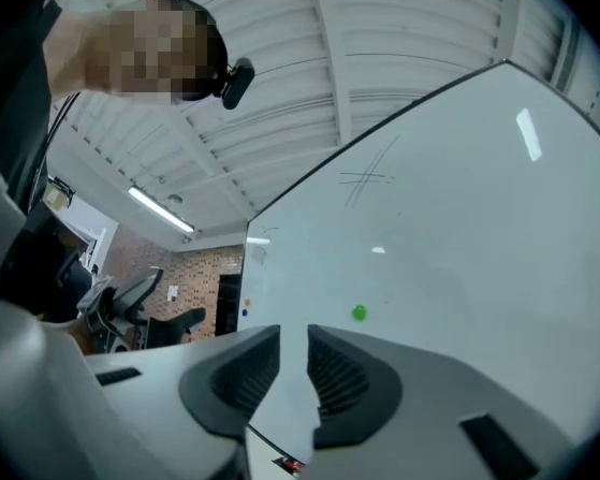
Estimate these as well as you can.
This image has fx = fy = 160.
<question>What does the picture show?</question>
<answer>A wide-angle view past two dark gripper fingers shows a large, mostly blank board with a few marks on it, with a person at the upper left and a room with a white ceiling behind.</answer>
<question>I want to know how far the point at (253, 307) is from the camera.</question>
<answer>Approximately 55.1 cm.</answer>
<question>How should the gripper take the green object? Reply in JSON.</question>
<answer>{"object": "round green object on the board", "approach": "straight towards the board, slowly", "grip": "close the fingers gently on its sides", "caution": "avoid scraping or pushing hard on the board"}</answer>
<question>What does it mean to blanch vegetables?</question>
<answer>Boil briefly, then chill in ice water.</answer>
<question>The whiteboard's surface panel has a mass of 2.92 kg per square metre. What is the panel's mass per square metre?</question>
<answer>The panel's mass is 2.92 kg per square metre.</answer>
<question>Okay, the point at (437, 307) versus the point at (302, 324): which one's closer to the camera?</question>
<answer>The point at (437, 307).</answer>
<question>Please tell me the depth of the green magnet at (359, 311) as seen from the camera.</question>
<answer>Approximately 29.4 cm.</answer>
